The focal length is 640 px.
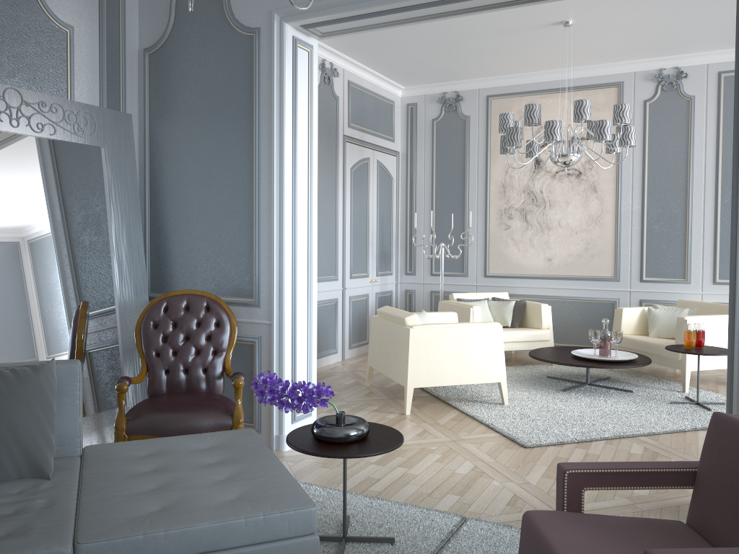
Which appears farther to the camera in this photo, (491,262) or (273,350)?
(491,262)

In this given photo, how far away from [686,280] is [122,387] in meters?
4.87

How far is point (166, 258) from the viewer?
11.9ft

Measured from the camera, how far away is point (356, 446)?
2.15m

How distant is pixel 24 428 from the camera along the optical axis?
1.89 meters

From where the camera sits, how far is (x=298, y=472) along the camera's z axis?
3002 mm

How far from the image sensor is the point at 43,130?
309 cm

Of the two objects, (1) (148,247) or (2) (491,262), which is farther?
(2) (491,262)

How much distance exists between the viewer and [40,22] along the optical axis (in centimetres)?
313

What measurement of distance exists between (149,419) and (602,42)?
4.54 m

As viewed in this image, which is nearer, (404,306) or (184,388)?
(184,388)

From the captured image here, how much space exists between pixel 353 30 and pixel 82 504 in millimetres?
2546

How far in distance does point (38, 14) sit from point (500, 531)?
3.14m

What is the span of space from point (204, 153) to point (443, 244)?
3.17m

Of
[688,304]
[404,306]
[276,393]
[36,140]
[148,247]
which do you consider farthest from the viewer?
[404,306]

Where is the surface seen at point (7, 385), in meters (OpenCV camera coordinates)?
(-1.09, 0.36, 1.93)

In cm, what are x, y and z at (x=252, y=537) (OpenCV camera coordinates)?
(-30, 70, 165)

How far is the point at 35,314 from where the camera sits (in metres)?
2.97

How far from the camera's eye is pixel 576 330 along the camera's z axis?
6130 mm

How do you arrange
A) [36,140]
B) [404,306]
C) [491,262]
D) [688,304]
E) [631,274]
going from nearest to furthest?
[36,140], [688,304], [631,274], [491,262], [404,306]

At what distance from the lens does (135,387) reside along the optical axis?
3.43 m

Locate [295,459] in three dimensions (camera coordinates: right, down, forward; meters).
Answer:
(-0.37, 0.96, 3.18)

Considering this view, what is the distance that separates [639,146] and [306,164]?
3728 millimetres
